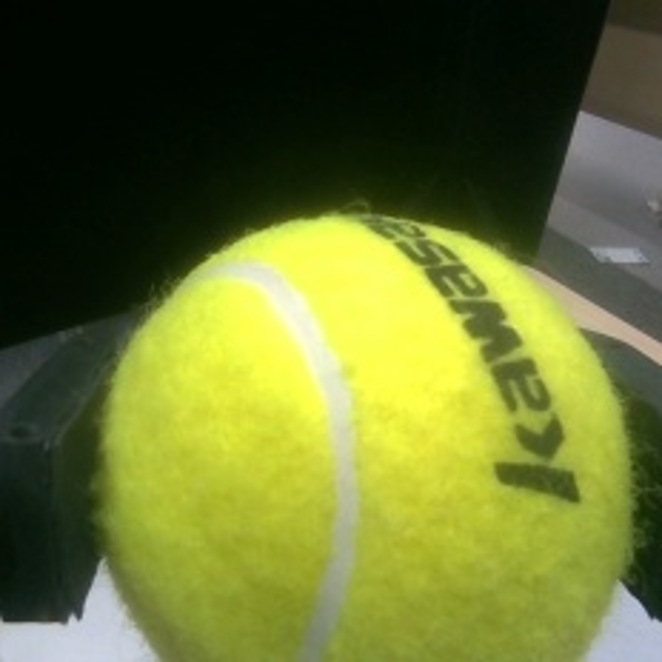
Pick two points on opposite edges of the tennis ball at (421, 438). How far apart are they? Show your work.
Actual size ≈ 5.9 cm
Edge pixels: (104, 438), (626, 438)
Size in pixels = 626 - 104 = 522 px
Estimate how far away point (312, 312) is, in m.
0.061
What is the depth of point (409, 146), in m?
1.288
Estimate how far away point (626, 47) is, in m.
1.568
